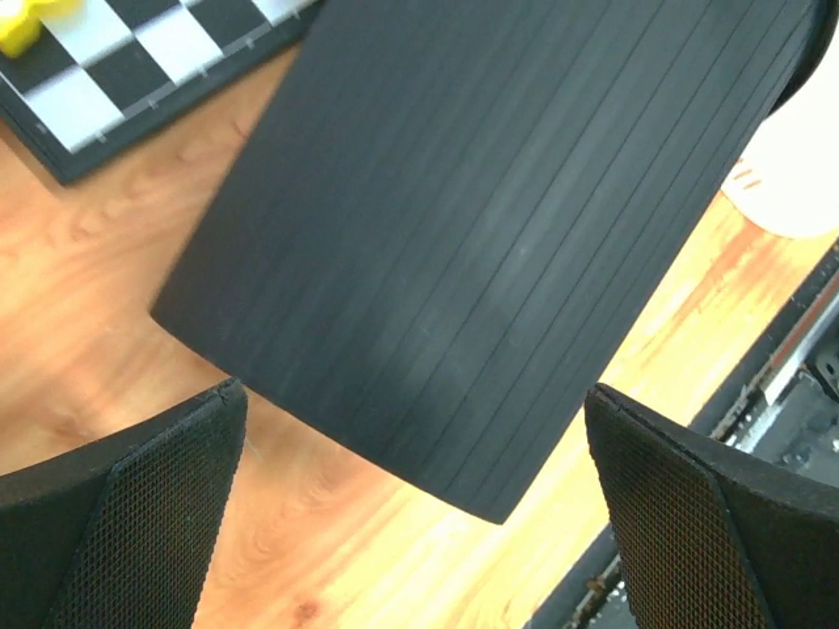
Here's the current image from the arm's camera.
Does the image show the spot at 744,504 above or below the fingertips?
Below
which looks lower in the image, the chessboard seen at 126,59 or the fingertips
The fingertips
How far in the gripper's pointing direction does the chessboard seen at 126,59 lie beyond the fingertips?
9.4 in
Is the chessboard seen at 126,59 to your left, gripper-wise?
Yes
